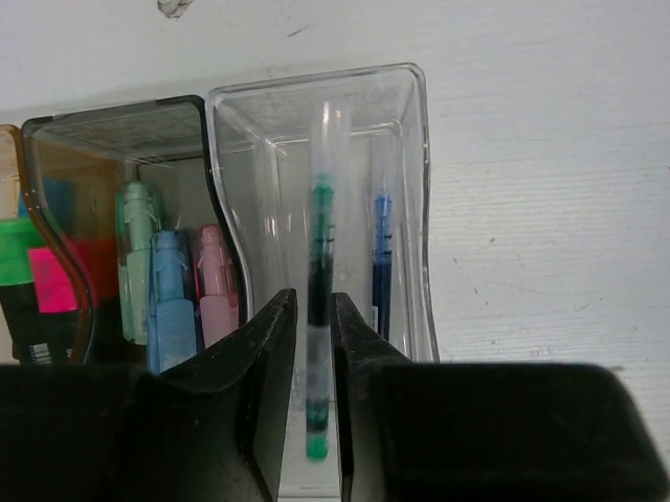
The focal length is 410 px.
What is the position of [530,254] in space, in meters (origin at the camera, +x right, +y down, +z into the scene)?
(0.100, 0.000, 0.202)

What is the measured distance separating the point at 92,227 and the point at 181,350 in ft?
0.247

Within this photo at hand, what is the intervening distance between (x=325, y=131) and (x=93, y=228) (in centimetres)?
12.4

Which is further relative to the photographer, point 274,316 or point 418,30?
point 418,30

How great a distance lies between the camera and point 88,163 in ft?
0.654

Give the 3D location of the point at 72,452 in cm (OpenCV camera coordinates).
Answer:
(-1.9, 1.5, 3.0)

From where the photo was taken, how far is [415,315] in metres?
0.212

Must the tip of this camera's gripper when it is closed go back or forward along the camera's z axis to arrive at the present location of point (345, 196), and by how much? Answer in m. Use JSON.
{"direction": "forward", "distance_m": 0.062}

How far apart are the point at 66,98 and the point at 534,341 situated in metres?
0.287

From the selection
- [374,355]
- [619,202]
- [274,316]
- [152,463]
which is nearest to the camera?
[152,463]

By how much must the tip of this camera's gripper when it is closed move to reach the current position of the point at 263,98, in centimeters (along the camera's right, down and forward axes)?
(-1.9, -7.7, 1.0)

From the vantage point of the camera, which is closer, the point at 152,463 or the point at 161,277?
the point at 152,463

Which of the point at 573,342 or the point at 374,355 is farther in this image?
the point at 573,342

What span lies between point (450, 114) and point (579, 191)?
7.2 centimetres

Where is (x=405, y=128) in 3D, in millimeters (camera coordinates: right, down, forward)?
(39, -63, 203)

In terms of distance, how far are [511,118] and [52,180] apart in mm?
213

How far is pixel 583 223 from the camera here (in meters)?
0.197

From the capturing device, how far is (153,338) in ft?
0.685

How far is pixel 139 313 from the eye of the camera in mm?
210

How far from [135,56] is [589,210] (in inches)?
9.85

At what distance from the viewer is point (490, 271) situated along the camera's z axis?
0.674ft

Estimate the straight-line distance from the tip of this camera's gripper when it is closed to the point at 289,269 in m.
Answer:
0.072

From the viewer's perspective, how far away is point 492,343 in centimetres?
20.8

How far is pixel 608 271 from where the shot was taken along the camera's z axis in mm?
197

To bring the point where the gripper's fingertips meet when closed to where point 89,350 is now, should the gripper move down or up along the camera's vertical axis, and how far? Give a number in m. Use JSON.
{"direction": "down", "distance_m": 0.029}

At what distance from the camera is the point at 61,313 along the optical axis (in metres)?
0.202

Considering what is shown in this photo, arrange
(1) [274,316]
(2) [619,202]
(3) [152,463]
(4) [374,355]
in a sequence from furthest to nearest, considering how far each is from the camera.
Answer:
(2) [619,202] > (1) [274,316] > (4) [374,355] > (3) [152,463]
